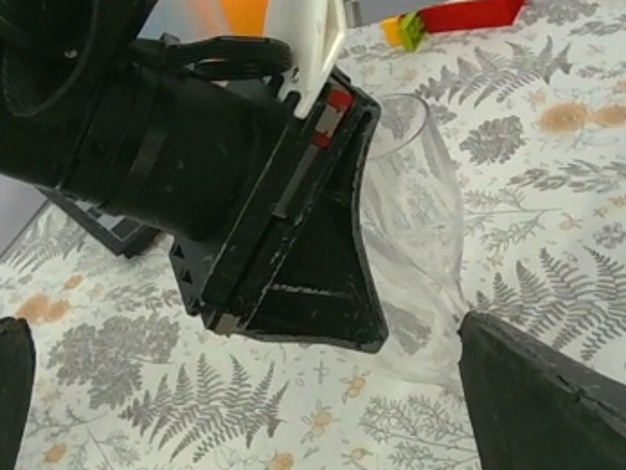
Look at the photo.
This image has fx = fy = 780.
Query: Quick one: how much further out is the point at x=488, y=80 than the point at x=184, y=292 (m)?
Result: 0.471 meters
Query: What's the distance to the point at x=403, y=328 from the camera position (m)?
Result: 0.515 meters
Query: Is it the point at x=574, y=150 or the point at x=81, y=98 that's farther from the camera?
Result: the point at x=574, y=150
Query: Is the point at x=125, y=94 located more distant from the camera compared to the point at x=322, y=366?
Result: no
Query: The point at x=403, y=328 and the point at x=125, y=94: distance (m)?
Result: 0.315 meters
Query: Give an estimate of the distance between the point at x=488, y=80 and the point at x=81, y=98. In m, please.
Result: 0.593 meters
